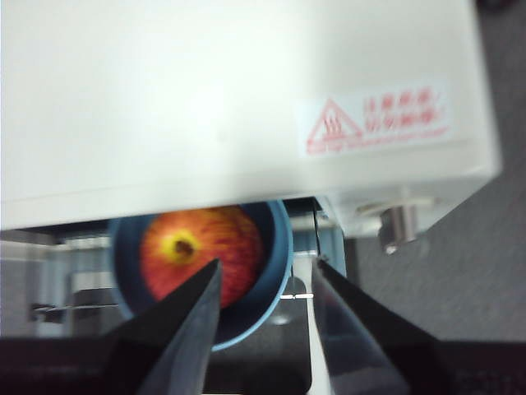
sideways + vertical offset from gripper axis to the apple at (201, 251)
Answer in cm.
left 4.0 cm, down 3.8 cm
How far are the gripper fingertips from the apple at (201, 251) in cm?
9.6 cm
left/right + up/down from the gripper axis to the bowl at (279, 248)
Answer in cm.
right 0.7 cm, down 4.4 cm
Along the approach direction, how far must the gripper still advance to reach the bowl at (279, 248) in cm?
9.3 cm
